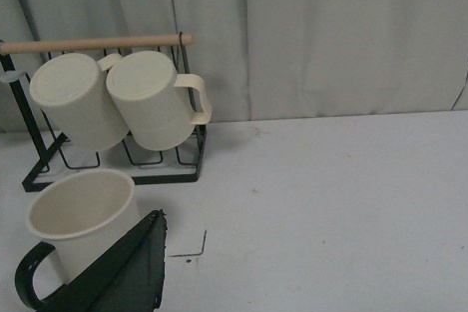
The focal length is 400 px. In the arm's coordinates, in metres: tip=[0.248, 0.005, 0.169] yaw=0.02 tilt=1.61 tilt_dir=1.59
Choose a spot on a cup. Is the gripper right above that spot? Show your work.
Cup: pixel (145, 85)
Where the gripper would land: below the picture
Gap right in the picture ≈ -0.155 m
Gap up in the picture ≈ 0.313 m
Picture right, in the arm's axes = (cos(yaw), sin(yaw)) = (cos(0.02), sin(0.02)) = (1.000, 0.020)
Picture up, in the arm's axes = (-sin(yaw), cos(yaw)) = (-0.020, 1.000)
Move = gap right × picture right + gap up × picture up = -0.155 × (1.000, 0.020) + 0.313 × (-0.020, 1.000) = (-0.161, 0.310) m
Goal = tip + move = (0.248, 0.005) + (-0.161, 0.310) = (0.087, 0.315) m
Length of the move = √((-0.161)² + 0.310²) = 0.349 m
Lined up (within 0.02 m)? 0.349 ≥ 0.02, so no
